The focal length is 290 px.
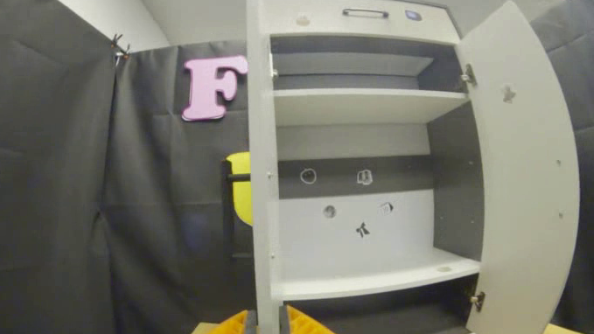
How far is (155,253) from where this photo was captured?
57.9cm

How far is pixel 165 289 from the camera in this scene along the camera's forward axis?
57.7cm

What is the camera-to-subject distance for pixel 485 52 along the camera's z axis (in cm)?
16.0

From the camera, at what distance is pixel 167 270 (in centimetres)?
57.8
